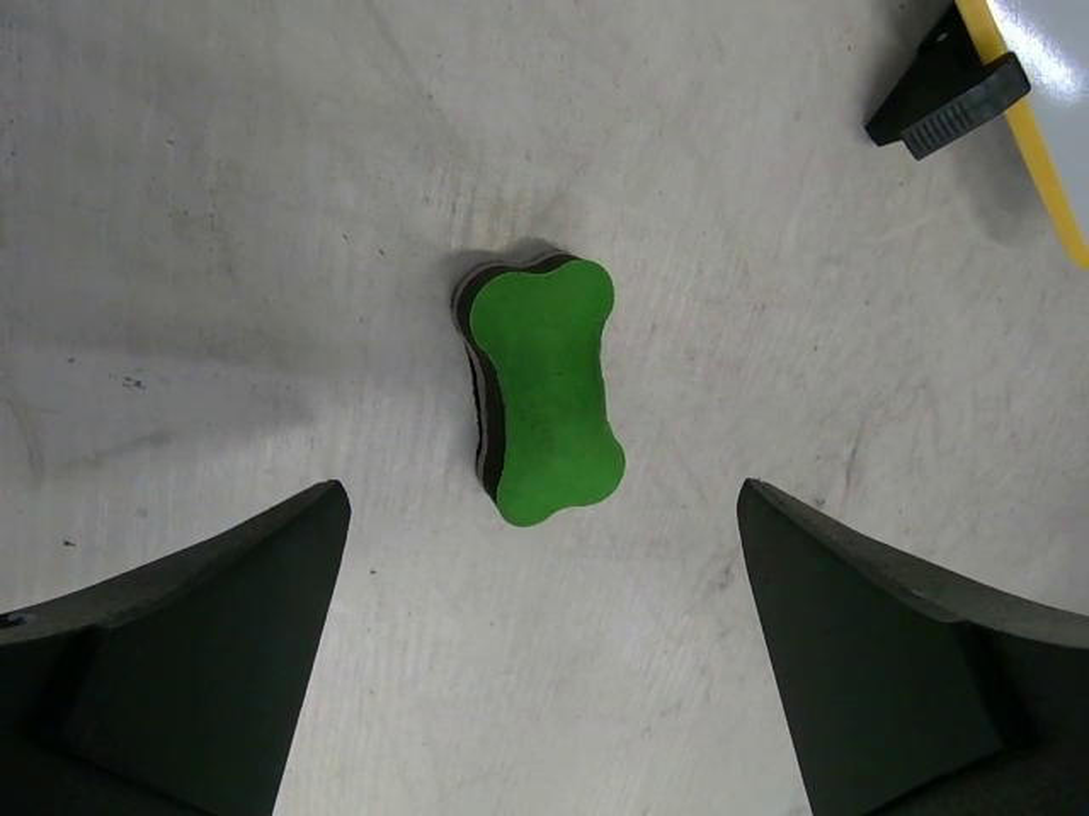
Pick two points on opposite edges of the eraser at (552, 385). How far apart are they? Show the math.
Real size ≈ 3.6 cm
Edges: (473, 398), (603, 378)
Size in the image = √((603 - 473)² + (398 - 378)²) = 132 px
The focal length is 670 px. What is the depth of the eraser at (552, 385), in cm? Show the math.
Distance from the camera = focal length × real size / size in the image = 670 × 3.6 / 132 = 18.3 cm
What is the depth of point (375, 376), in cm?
17.2
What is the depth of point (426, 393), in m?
0.180
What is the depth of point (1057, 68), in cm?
17.7
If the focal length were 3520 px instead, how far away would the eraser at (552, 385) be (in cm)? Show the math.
Distance from the camera = focal length × real size / size in the image = 3520 × 3.6 / 132 = 96.0 cm
